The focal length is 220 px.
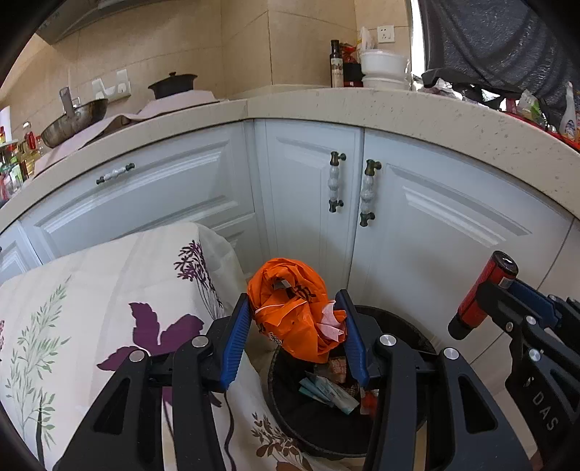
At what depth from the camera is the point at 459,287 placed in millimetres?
264

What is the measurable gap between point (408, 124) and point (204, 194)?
22.36 inches

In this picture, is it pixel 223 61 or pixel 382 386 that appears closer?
pixel 382 386

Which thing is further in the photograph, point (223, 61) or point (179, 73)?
point (223, 61)

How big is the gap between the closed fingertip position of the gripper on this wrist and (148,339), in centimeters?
13.9

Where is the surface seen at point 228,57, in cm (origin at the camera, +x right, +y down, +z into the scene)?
(-31.0, -89.4, 75.9)

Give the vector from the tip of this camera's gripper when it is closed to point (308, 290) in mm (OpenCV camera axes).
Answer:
(8, -12, -26)

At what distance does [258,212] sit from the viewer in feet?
2.502

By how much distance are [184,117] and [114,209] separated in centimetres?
31.0

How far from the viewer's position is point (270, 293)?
106mm

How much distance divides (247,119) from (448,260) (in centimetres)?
60.2

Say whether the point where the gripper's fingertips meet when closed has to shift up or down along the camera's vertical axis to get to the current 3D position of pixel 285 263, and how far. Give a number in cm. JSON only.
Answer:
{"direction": "up", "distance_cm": 2.5}

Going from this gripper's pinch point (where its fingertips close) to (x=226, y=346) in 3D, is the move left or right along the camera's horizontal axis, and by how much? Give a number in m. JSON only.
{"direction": "left", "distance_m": 0.025}

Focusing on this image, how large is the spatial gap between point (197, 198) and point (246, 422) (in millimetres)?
594

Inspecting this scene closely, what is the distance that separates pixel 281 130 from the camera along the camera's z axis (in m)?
0.496

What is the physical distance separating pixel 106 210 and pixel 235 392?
1.891ft

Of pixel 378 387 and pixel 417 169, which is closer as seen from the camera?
pixel 378 387

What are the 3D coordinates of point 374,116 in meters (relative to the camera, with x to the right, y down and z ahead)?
(0.112, -0.175, 0.255)

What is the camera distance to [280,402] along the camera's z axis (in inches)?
10.29

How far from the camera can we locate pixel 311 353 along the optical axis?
9.5 centimetres

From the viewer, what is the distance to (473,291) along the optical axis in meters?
0.106

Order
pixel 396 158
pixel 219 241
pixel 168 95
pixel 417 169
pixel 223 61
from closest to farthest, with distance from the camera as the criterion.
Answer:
1. pixel 417 169
2. pixel 396 158
3. pixel 219 241
4. pixel 168 95
5. pixel 223 61

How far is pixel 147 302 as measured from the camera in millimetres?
187

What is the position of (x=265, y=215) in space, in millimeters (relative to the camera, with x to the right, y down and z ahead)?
(-99, -98, 775)

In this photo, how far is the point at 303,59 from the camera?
1.969 ft

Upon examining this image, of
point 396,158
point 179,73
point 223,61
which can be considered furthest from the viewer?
point 223,61

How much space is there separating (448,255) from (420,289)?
91mm
